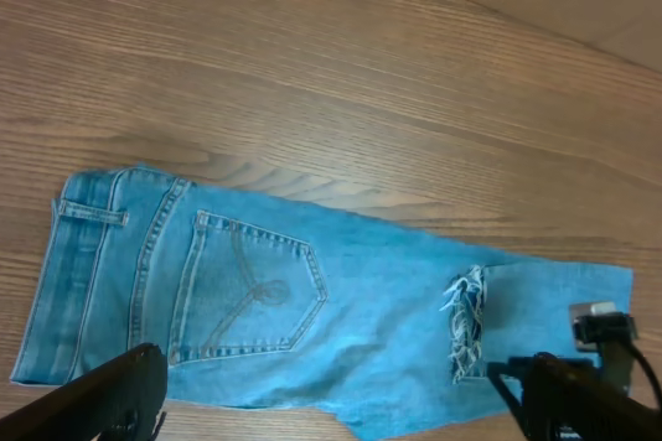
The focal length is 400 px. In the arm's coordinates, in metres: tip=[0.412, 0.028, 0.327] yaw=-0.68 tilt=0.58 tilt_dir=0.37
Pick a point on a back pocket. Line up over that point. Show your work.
Back pocket: at (253, 292)
Spot straight below the gripper: (244, 266)
Offset right in the image ≈ 0.010 m
Offset up in the image ≈ -0.027 m
Image right, in the arm's axes = (cos(yaw), sin(yaw)) = (cos(-0.68), sin(-0.68)) = (0.778, -0.629)
Image up, in the arm's axes = (-sin(yaw), cos(yaw)) = (0.629, 0.778)
Move = offset right * image right + offset up * image up = 0.010 * (0.778, -0.629) + (-0.027) * (0.629, 0.778) = (-0.009, -0.027) m
New position = tip + move = (0.412, 0.028) + (-0.009, -0.027) = (0.403, 0.001) m
Length of the move = sqrt((-0.009)^2 + (-0.027)^2) = 0.028 m
Lined up before the move (within 0.02 m)? 0.028 >= 0.02, so no
